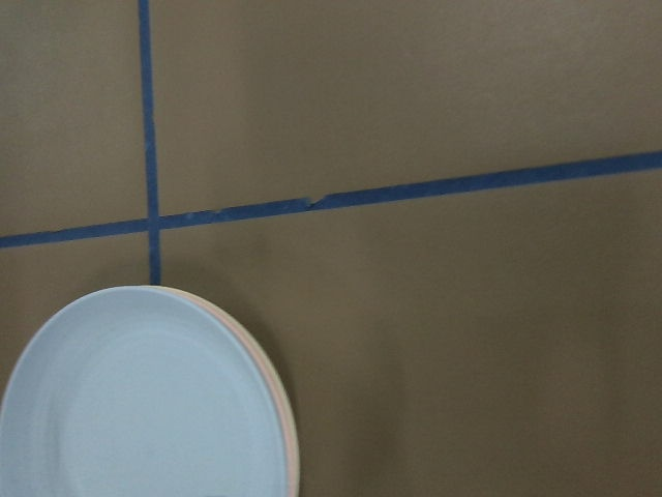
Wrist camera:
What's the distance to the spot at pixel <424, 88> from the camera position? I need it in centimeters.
31.3 cm.
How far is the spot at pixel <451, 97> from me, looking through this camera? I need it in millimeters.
307 mm.
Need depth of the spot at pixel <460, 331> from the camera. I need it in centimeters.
29.7 cm.
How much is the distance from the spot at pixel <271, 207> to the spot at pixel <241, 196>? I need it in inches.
1.0 in.
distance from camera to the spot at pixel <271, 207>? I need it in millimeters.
339 mm.
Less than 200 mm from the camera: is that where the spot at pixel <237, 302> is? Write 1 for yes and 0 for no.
0
